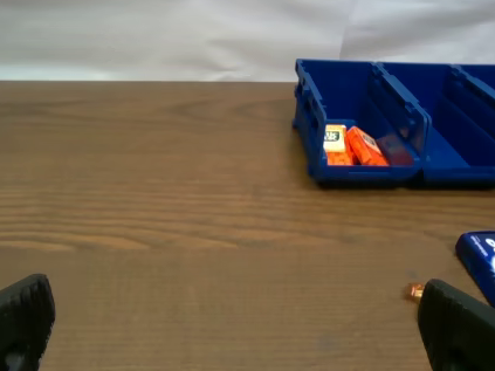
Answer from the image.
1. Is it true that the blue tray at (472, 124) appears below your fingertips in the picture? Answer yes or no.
No.
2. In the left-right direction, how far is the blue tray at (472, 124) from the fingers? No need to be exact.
Right: 25 cm.
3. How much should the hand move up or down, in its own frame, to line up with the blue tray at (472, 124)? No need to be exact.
Down: 8 cm.
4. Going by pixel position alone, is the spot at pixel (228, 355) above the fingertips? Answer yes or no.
No.
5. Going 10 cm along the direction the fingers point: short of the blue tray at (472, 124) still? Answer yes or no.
Yes.
